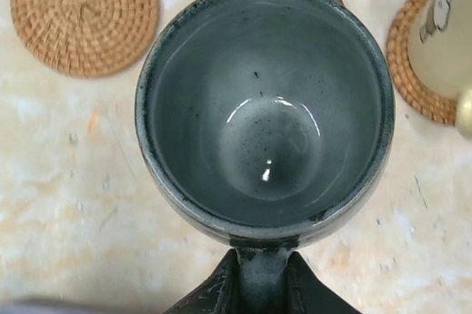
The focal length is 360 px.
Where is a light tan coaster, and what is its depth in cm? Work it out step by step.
Pixel: (85, 33)
Endpoints: (17, 33), (154, 33)
Span in pixels = 154 − 17 = 137 px
Actual span ≈ 9.1 cm
Distance = focal length × actual span ÷ span in pixels = 360 × 9.1 ÷ 137 = 23.9 cm
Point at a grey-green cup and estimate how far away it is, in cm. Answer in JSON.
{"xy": [265, 96], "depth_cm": 13.1}
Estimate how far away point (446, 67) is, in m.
0.225
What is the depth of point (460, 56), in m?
0.209
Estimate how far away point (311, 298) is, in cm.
9.4
